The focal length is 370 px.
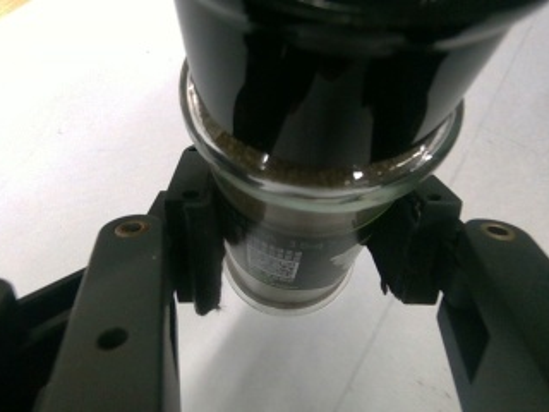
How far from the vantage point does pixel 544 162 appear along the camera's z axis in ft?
0.711

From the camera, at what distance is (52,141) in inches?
7.91

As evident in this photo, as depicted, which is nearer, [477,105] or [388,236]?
[388,236]

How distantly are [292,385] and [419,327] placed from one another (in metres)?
0.063

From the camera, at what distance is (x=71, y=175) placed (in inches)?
7.56

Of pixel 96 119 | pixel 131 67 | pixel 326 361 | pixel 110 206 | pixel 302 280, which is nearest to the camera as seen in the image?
pixel 302 280

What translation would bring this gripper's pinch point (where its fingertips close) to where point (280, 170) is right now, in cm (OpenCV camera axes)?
(-0.2, -0.2, -4.2)

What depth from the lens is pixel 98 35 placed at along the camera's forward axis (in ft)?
0.794

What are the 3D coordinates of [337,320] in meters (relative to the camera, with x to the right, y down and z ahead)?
(0.028, 0.051, 0.166)

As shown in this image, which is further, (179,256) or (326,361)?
(326,361)

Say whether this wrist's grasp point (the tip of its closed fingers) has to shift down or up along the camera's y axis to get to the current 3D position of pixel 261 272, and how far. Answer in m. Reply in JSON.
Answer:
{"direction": "down", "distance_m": 0.023}

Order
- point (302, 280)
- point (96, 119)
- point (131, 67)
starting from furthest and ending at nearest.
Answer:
point (131, 67) > point (96, 119) > point (302, 280)

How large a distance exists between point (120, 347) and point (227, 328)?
4.51 inches

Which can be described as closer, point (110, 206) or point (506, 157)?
point (110, 206)

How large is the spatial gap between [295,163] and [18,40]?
0.850 feet

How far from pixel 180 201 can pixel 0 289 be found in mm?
37

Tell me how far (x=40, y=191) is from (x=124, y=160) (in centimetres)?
4.4

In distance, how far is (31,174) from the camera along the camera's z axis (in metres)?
0.191

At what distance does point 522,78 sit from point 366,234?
0.229m

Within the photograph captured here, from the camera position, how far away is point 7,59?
22.7 cm

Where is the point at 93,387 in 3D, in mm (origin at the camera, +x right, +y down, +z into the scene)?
(-23, 23, 46)

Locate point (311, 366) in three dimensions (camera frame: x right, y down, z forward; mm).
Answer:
(16, 68, 157)

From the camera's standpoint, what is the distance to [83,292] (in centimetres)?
6.1

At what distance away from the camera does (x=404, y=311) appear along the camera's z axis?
6.70 inches

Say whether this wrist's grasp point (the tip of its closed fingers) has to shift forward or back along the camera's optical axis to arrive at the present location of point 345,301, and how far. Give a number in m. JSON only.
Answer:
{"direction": "forward", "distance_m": 0.063}

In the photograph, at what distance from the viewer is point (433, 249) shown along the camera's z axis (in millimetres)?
90

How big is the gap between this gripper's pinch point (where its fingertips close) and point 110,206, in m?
0.115
